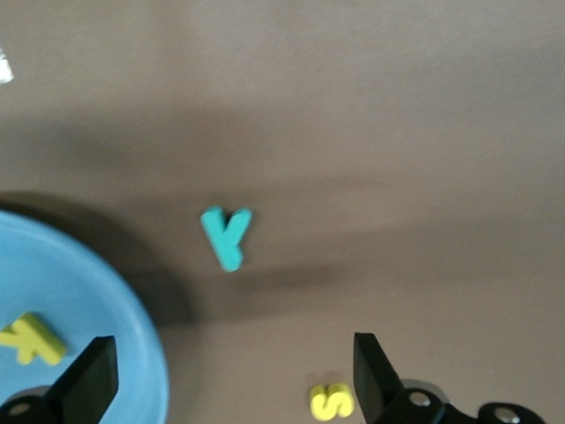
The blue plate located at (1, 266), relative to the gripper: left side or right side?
left

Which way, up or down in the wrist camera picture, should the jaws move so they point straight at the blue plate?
up

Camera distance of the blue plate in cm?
about 21.2 cm

